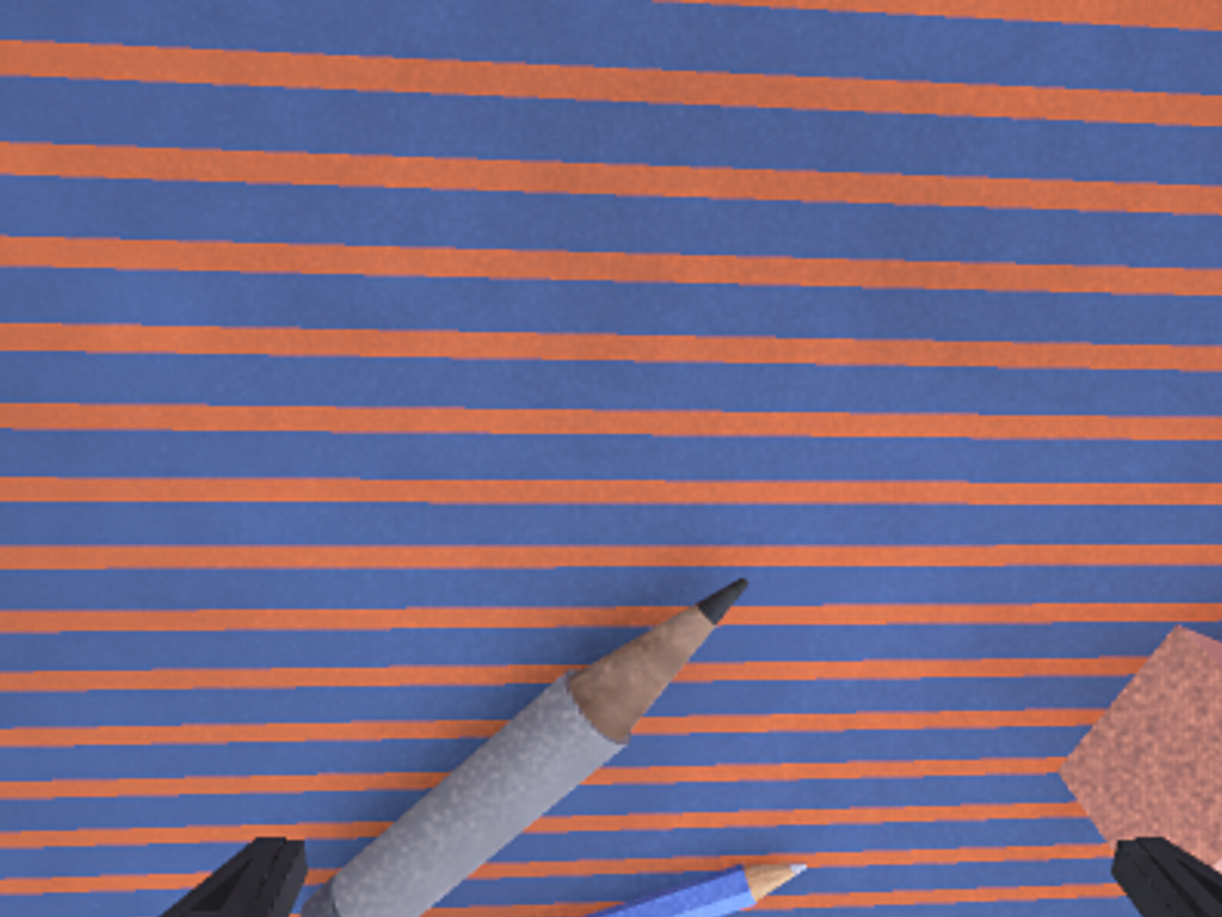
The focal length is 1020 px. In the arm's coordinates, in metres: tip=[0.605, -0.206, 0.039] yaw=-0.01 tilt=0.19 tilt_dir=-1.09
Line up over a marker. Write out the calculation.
Marker: at (503, 789)
Spot straight below the gripper: (630, 528)
Gap right in the picture ≈ -0.023 m
Gap up in the picture ≈ -0.039 m
Picture right, in the arm's axes = (cos(yaw), sin(yaw)) = (cos(-0.01), sin(-0.01)) = (1.000, -0.010)
Picture up, in the arm's axes = (-sin(yaw), cos(yaw)) = (0.010, 1.000)
Move = gap right × picture right + gap up × picture up = -0.023 × (1.000, -0.010) + (-0.039) × (0.010, 1.000) = (-0.023, -0.039) m
Goal = tip + move = (0.605, -0.206) + (-0.023, -0.039) = (0.582, -0.245) m
Length of the move = √((-0.023)² + (-0.039)²) = 0.045 m
Lined up to begin with (within 0.02 m)? 0.045 ≥ 0.02, so no
